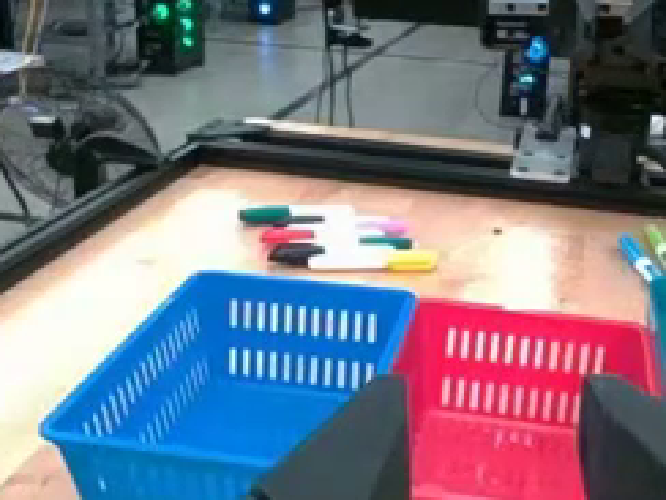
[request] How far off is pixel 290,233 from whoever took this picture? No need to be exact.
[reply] 64 centimetres
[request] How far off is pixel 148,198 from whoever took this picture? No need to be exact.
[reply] 73 centimetres
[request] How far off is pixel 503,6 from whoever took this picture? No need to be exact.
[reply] 60 centimetres
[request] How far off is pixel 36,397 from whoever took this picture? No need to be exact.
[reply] 45 centimetres
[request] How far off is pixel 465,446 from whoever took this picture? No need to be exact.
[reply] 41 centimetres
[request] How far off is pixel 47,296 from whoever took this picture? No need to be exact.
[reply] 56 centimetres
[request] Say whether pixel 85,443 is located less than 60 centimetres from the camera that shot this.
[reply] yes
